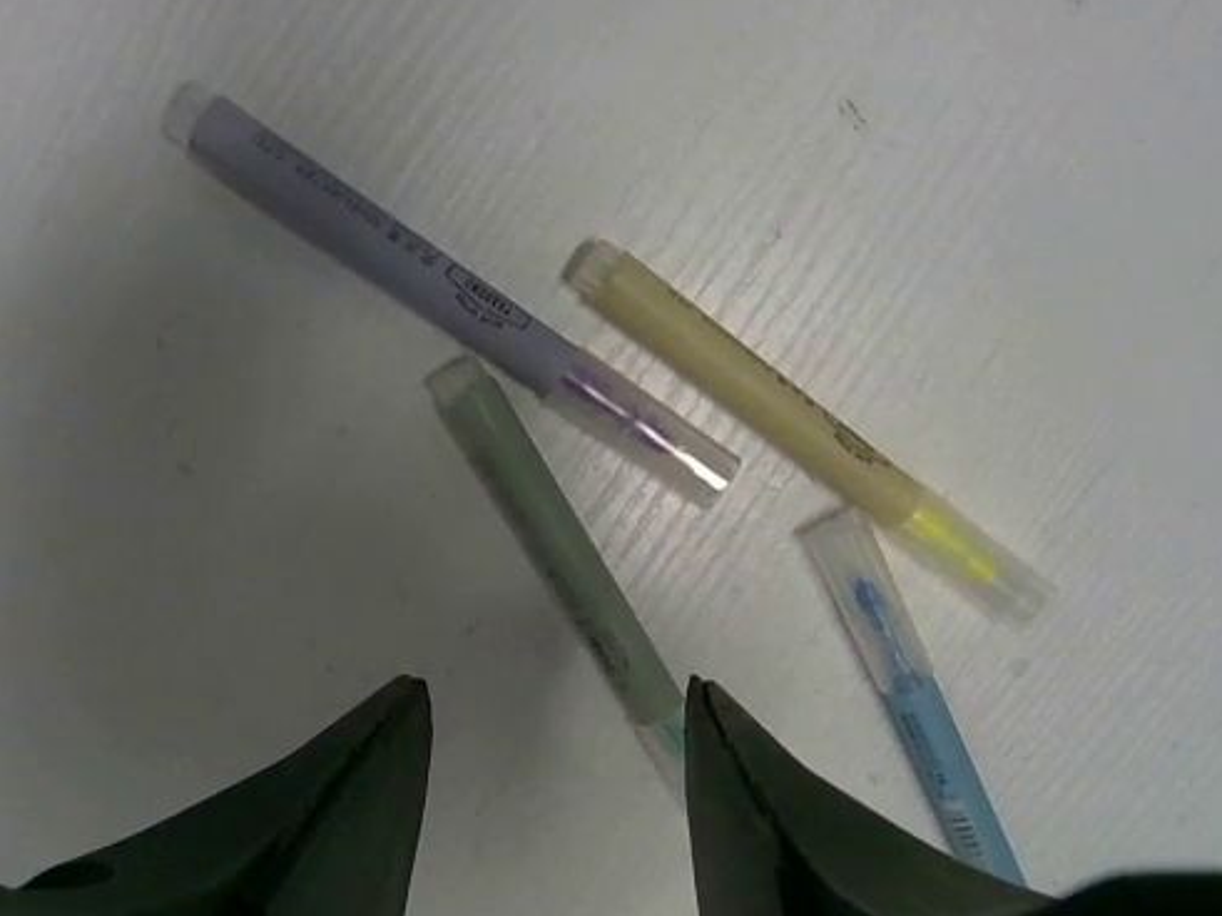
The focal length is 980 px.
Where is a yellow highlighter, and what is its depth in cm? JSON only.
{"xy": [608, 277], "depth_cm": 18.1}
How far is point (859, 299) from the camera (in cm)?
19.2
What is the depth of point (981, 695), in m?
0.22
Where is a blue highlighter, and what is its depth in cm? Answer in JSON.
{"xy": [839, 541], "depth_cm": 20.2}
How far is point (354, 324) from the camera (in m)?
0.18
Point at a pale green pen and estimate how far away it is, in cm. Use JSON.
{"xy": [486, 429], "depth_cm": 18.6}
